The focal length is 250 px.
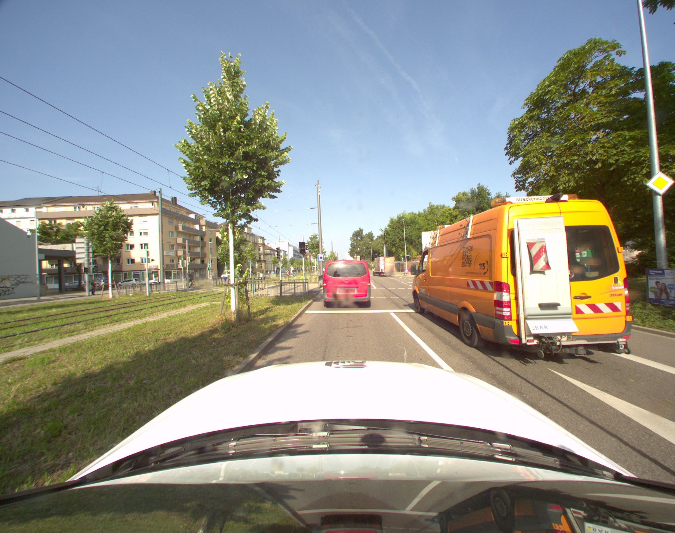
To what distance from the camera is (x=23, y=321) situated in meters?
9.23

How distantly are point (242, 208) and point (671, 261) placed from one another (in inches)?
1015

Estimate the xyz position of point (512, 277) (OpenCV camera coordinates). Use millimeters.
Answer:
(2517, 175, 3737)

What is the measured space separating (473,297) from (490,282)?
1.84 feet

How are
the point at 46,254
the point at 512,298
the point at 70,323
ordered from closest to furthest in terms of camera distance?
the point at 512,298, the point at 70,323, the point at 46,254

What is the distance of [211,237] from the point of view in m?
68.1

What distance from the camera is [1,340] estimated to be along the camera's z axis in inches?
243

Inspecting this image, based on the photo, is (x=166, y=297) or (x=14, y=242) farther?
(x=14, y=242)

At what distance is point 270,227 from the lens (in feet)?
80.4

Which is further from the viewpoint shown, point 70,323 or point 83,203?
point 83,203

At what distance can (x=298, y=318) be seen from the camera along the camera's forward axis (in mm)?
7749

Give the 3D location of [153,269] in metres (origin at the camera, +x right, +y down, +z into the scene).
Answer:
(-37.75, 0.84, 50.59)

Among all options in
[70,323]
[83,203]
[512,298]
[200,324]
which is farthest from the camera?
[83,203]

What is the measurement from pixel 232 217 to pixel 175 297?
13258mm

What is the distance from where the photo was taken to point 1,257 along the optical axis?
24959mm

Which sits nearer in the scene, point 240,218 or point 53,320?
point 240,218

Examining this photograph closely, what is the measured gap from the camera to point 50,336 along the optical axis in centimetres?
624

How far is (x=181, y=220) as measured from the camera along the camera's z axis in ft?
191

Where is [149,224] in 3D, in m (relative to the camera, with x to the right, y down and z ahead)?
(-38.65, -7.94, 50.67)

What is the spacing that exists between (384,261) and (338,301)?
30.5 metres

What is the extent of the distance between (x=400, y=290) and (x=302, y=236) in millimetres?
7182

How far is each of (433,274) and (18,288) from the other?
40900mm

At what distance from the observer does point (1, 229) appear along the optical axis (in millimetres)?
25063
